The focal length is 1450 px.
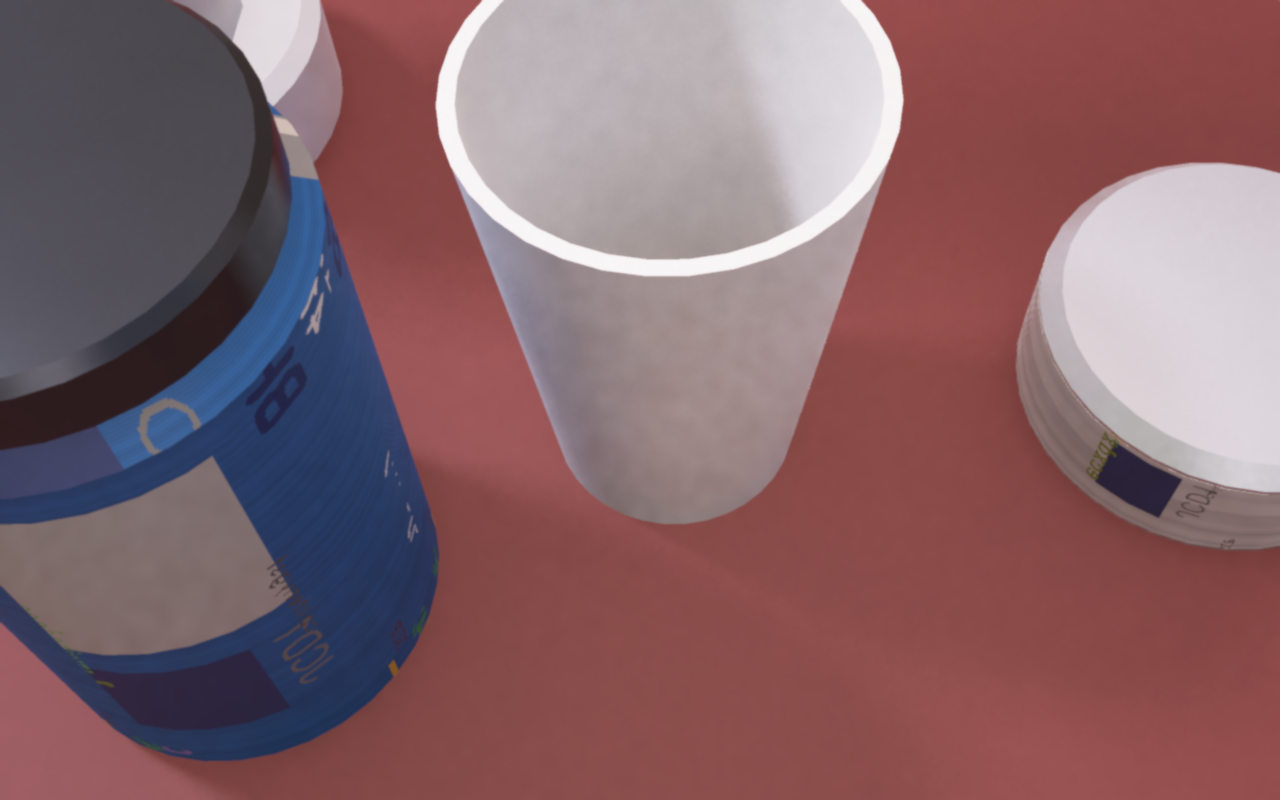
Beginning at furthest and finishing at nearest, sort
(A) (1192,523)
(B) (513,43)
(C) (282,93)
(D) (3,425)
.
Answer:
(C) (282,93)
(A) (1192,523)
(B) (513,43)
(D) (3,425)

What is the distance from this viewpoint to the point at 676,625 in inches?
12.21

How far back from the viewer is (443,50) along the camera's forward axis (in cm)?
40.0

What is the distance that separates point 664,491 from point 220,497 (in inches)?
4.48

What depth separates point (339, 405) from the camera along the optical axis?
0.230 m

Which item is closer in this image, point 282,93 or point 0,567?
point 0,567

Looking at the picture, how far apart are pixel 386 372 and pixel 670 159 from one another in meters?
0.090

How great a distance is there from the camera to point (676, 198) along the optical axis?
1.028ft

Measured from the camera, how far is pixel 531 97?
0.275 m

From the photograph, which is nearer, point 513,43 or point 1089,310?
point 513,43

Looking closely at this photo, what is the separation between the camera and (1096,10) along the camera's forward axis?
1.314 ft

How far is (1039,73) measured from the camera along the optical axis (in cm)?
38.9

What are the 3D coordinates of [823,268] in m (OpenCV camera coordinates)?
(0.030, -0.022, 0.241)

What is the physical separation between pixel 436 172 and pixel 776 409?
0.137m

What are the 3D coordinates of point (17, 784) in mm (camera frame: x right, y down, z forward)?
(-127, 79, 297)

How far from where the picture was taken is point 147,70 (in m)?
0.206

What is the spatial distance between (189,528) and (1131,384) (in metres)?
0.188

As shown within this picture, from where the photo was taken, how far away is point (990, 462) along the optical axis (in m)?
0.328

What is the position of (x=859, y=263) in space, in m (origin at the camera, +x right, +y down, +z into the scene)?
(0.054, -0.034, 0.358)

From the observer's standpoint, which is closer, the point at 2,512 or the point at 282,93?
the point at 2,512

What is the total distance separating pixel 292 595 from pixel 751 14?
13.4 centimetres

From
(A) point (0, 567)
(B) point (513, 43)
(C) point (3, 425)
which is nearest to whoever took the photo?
(C) point (3, 425)
